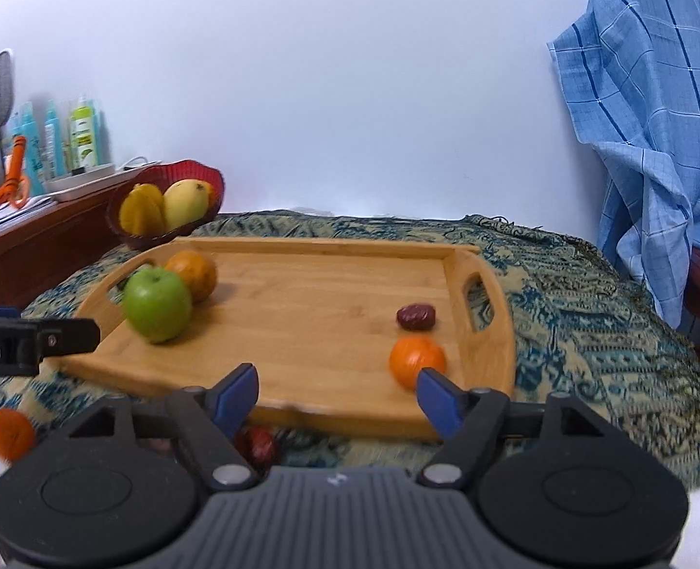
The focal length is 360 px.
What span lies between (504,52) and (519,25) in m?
0.074

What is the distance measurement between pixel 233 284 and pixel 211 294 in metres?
0.028

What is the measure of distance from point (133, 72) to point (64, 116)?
20.6cm

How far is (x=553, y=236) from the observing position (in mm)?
516

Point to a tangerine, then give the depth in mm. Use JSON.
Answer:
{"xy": [416, 358], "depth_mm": 216}

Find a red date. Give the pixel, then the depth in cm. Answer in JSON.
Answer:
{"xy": [416, 317], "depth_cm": 27.9}

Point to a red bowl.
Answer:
(212,178)

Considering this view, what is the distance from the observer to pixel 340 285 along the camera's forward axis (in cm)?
35.8

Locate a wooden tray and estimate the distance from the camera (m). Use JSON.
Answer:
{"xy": [319, 309], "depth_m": 0.318}

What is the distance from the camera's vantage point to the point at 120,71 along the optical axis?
0.665 meters

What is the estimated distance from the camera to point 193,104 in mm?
692

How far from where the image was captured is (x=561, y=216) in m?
0.677

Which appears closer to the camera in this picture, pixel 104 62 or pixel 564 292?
pixel 564 292

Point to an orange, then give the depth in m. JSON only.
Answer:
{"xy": [194, 273], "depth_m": 0.302}

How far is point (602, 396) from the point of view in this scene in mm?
216

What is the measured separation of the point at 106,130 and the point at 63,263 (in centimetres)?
47.6

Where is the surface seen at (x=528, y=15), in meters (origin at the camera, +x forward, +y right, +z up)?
(0.506, 0.362, 0.536)

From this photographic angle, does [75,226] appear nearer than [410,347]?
No

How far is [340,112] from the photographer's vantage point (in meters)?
0.665

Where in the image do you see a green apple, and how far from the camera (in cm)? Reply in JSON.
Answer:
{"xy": [157, 304], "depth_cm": 24.9}

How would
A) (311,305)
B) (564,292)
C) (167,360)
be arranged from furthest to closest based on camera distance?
(564,292)
(311,305)
(167,360)

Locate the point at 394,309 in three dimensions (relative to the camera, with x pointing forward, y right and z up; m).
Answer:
(0.316, 0.039, -0.022)

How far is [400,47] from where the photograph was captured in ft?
1.936
